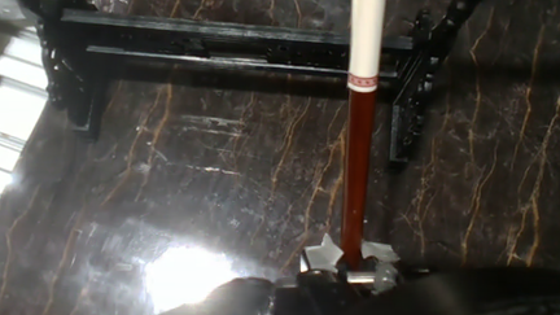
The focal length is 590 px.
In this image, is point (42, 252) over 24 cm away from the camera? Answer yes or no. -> yes
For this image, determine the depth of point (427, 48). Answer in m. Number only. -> 0.345
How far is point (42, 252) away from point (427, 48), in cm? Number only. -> 31.5
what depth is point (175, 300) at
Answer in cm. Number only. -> 43.6
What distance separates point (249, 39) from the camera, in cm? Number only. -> 35.8
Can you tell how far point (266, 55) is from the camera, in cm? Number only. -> 39.1
